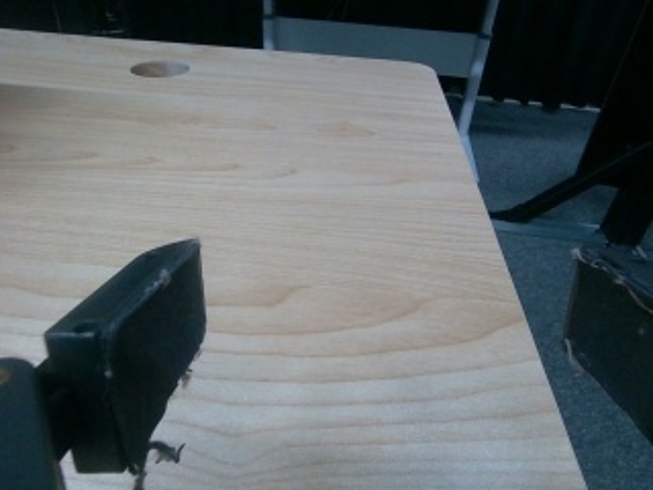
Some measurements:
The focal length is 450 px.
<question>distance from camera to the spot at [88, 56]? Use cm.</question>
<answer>I'd estimate 41cm.</answer>
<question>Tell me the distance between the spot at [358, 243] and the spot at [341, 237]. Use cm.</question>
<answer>approx 1cm</answer>
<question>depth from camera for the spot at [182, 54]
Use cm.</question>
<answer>About 43cm from the camera.</answer>
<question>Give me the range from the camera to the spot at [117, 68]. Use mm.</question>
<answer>Somewhere near 390mm.</answer>
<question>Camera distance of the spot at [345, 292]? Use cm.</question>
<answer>Close to 18cm.</answer>
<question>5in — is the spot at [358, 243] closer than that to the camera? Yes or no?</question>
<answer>No.</answer>
